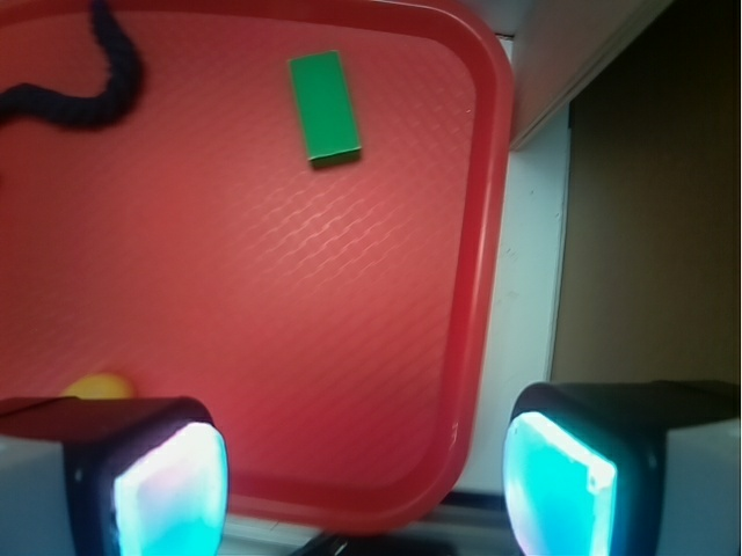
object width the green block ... 0.032 metres.
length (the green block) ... 0.067 metres.
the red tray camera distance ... 0.212 metres.
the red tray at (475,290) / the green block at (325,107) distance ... 0.137 metres.
